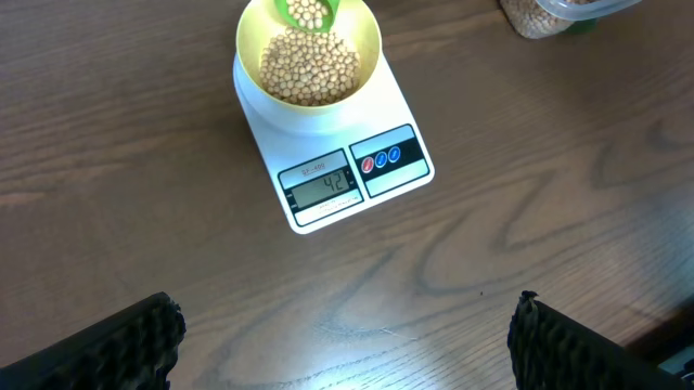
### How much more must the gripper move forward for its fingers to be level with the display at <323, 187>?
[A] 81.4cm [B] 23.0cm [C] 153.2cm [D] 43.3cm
[B]

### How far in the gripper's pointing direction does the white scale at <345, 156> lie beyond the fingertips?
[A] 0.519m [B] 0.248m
[B]

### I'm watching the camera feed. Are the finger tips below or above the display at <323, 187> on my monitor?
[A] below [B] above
[A]

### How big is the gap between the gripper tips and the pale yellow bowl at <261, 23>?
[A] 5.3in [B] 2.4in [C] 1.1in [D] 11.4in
[D]

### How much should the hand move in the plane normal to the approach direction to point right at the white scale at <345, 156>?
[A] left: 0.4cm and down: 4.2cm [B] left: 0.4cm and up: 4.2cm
[A]

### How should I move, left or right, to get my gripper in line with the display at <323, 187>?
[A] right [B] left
[B]

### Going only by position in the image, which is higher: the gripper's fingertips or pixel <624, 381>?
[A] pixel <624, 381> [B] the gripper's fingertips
[B]

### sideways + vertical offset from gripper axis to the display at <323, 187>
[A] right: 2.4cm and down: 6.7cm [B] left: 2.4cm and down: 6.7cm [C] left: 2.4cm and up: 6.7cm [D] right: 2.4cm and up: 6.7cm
[B]

